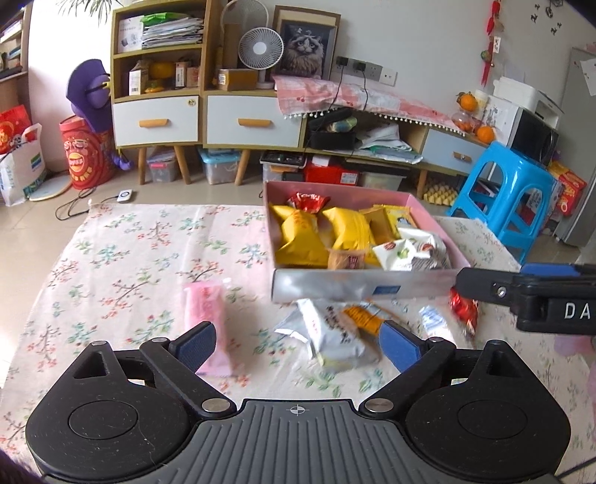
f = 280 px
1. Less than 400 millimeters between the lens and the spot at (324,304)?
Yep
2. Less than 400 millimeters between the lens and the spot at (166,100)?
Nope
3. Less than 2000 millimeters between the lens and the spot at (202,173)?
Yep
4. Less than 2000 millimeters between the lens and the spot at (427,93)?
Yep
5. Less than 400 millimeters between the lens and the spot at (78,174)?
Nope
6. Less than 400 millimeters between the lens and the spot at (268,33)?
Nope
